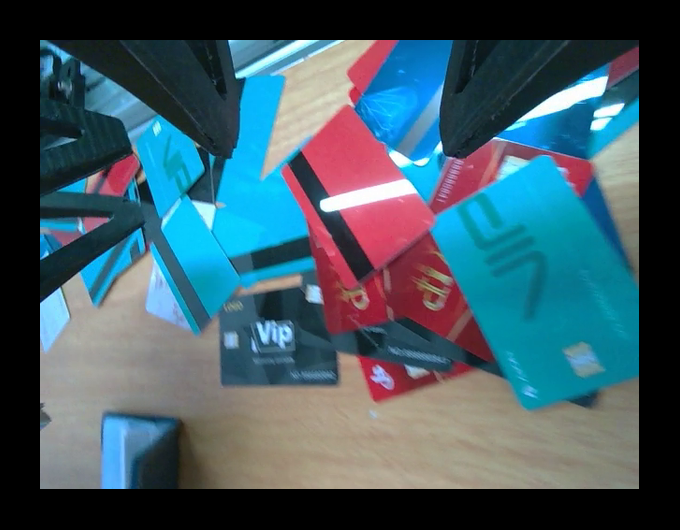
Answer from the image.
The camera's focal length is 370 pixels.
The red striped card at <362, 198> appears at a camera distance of 0.181 metres.
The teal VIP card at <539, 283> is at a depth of 0.139 metres.
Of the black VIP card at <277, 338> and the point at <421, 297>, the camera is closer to the point at <421, 297>.
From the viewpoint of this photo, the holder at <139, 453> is 0.219 metres away.
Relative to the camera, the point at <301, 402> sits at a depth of 0.192 metres.
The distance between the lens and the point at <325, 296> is 0.189 metres.
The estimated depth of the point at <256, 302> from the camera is 0.214 metres.
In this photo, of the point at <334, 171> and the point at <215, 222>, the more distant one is the point at <215, 222>.
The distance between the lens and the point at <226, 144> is 0.090 metres.
